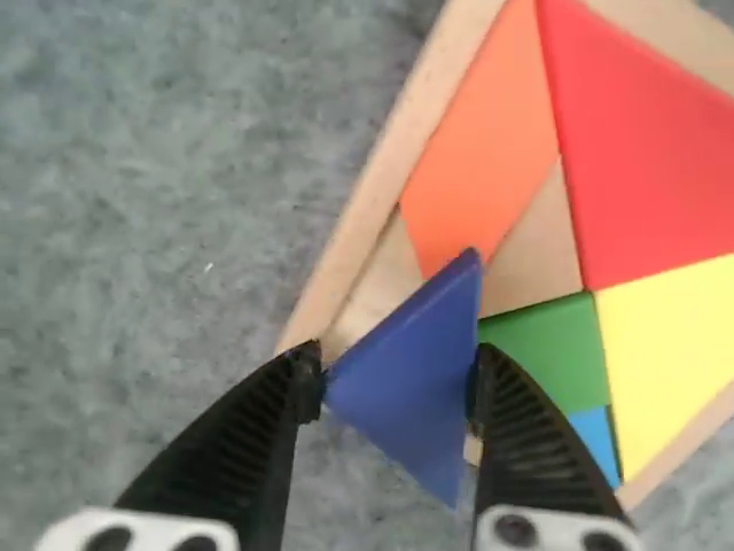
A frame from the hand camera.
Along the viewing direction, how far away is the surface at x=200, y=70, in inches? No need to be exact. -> 4 in.
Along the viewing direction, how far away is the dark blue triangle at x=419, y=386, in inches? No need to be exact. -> 5 in.
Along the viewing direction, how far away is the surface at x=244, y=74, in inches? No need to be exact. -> 4 in.
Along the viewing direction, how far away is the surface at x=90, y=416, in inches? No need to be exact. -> 6 in.
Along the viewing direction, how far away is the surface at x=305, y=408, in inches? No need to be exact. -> 4 in.
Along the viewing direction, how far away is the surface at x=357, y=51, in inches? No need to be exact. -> 4 in.
